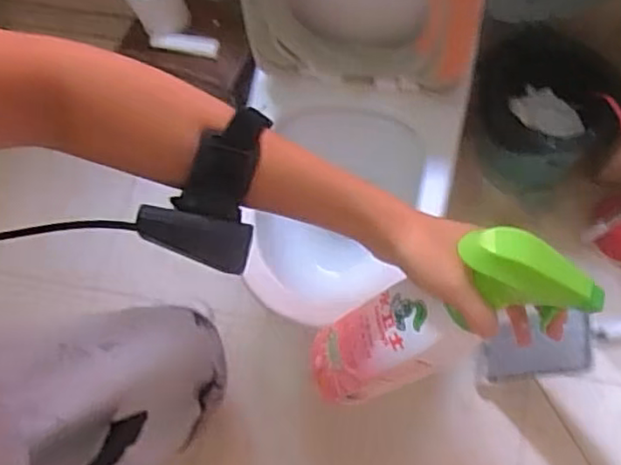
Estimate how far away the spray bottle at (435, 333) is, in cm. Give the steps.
Endpoints: (314, 381), (591, 276)
Actual span ≈ 21.1 cm
Span in the image = sqrt((591 - 314)^2 + (381 - 276)^2) = 296 px
Focal length ≈ 620 px
Distance from the camera = focal length * actual span / span in the image = 620 * 21.1 / 296 = 44.2 cm
